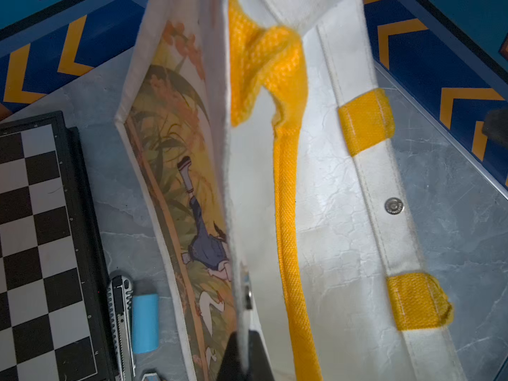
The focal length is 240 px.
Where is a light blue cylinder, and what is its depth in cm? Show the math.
Location: (145, 303)
Edge pixels: (132, 324), (157, 323)
Size in the image = √((157 − 132)² + (324 − 323)²) = 25 px
Real size ≈ 2.8 cm
Depth = focal length × real size / size in the image = 240 × 2.8 / 25 = 26.9 cm
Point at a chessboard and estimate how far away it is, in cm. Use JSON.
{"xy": [17, 269], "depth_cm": 26.2}
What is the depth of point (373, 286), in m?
0.202
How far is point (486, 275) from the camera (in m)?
0.366
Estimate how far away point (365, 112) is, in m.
0.191
